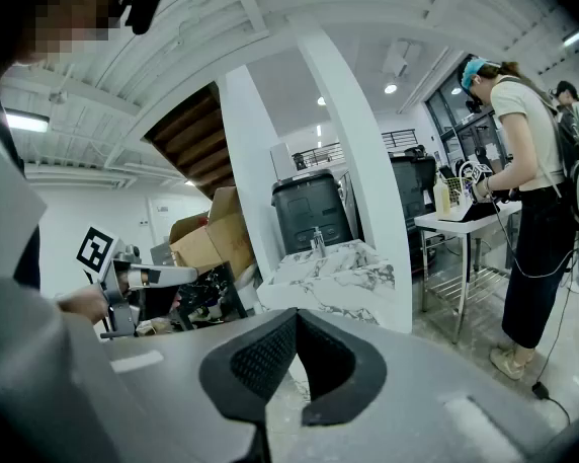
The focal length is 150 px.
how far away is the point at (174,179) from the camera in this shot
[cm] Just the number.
312.7
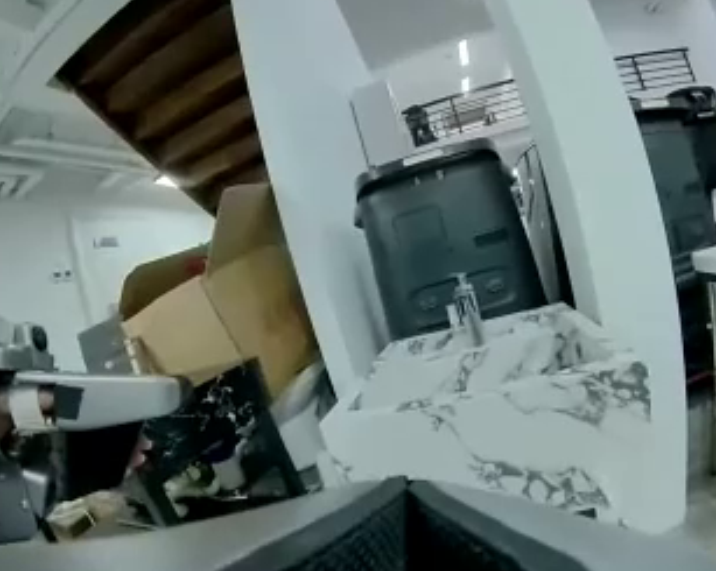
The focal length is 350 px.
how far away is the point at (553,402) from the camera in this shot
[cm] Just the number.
37.7
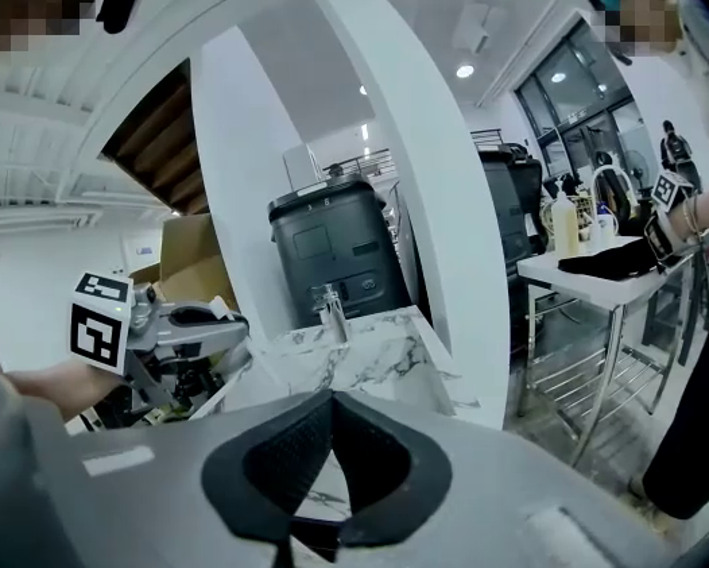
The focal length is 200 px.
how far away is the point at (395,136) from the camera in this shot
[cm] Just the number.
55.4
